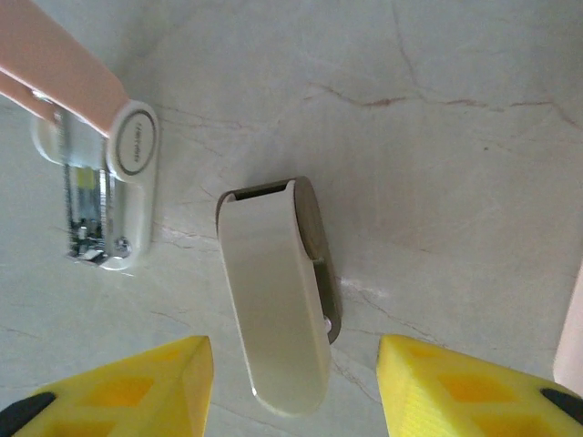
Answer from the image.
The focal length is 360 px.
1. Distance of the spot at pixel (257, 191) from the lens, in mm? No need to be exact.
112mm
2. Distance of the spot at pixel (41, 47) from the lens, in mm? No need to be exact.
73mm
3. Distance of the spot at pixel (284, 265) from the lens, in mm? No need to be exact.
95mm
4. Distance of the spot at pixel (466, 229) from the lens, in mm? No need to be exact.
116mm
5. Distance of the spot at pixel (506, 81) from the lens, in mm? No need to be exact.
101mm
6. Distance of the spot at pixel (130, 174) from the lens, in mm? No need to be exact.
114mm
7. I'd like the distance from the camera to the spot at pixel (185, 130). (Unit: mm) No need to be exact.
124mm
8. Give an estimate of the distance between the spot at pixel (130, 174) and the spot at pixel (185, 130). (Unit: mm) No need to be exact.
24mm
